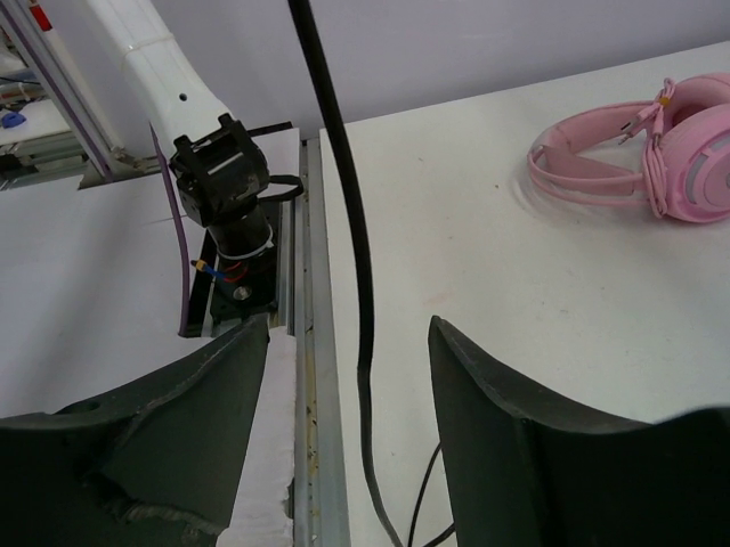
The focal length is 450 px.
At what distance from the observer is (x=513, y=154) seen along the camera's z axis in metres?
0.570

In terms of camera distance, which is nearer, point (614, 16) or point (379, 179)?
point (379, 179)

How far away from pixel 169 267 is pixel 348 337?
0.863 ft

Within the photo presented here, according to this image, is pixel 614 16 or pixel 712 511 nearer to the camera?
pixel 712 511

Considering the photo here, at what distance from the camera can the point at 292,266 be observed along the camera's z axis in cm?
49.7

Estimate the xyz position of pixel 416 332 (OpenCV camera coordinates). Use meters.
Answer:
(0.046, 0.046, 0.398)

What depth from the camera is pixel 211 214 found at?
1.405 feet

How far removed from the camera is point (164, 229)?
0.594 meters

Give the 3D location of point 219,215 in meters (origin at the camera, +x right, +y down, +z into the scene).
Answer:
(-0.145, -0.064, 0.444)

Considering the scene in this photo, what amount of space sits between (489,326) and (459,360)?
29.4 cm

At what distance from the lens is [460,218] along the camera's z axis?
50.0 cm

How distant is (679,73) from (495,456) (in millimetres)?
789

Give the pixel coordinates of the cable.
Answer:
[355, 203]

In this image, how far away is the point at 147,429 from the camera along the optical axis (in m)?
0.070

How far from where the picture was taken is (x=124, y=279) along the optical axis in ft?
1.750

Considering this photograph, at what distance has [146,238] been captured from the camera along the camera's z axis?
586mm

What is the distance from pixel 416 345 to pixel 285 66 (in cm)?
50.7

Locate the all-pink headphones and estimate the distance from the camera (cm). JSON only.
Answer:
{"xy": [650, 160], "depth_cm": 39.9}

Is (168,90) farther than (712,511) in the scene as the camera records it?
Yes
